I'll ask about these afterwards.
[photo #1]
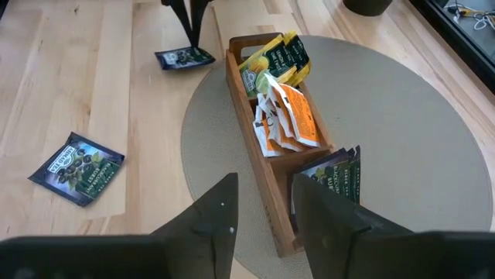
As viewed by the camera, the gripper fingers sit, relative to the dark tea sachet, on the right.
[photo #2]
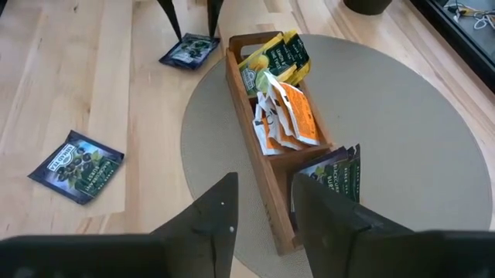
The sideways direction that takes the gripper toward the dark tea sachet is left.
